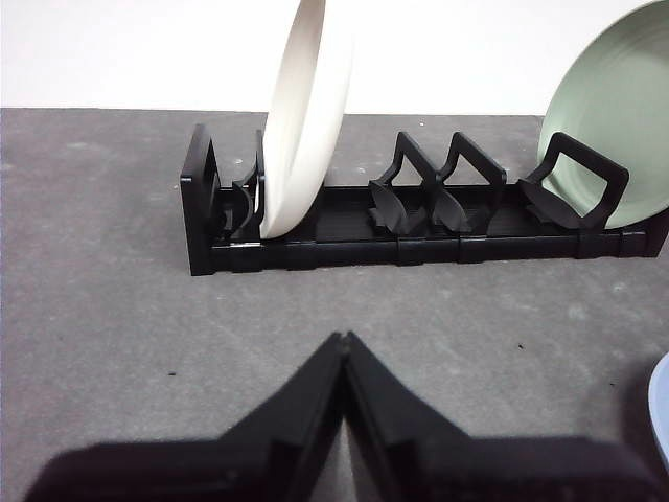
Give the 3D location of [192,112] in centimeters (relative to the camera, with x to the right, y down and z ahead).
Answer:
(-21.5, -20.0, 68.6)

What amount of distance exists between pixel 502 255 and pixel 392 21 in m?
0.438

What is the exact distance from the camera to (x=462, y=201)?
46.8 centimetres

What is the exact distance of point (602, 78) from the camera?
459mm

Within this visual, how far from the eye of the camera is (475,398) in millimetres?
274

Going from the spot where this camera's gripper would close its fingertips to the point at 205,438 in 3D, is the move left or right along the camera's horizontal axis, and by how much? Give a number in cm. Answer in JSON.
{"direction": "left", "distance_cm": 7.0}

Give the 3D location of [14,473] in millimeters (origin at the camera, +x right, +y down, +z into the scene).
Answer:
(-151, 102, 217)

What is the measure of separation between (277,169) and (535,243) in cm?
22.5

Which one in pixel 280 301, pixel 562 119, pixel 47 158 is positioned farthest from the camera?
pixel 47 158

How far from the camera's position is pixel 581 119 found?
47.3cm

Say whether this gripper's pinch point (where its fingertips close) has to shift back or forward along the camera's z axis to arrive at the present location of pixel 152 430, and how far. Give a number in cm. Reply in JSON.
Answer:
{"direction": "forward", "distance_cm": 11.9}

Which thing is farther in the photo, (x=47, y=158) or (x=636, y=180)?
(x=47, y=158)

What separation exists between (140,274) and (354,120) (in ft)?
1.468

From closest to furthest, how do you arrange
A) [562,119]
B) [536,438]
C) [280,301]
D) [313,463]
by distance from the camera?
[536,438] → [313,463] → [280,301] → [562,119]

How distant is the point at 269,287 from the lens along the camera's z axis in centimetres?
34.9

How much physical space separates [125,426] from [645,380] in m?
0.301

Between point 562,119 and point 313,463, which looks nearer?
point 313,463

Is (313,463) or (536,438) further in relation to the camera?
(313,463)

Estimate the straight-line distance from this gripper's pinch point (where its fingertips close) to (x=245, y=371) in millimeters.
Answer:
172

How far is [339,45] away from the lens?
0.904ft

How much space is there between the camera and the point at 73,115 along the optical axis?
0.643 metres

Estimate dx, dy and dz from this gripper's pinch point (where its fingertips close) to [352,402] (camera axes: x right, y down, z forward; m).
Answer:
(0.001, 0.003, -0.020)

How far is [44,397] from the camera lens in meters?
0.254

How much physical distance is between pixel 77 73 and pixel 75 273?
1.437 feet

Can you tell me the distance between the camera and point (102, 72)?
2.166 feet

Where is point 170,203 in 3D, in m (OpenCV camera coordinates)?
(-0.162, -0.045, 0.449)

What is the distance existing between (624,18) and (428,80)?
335 millimetres
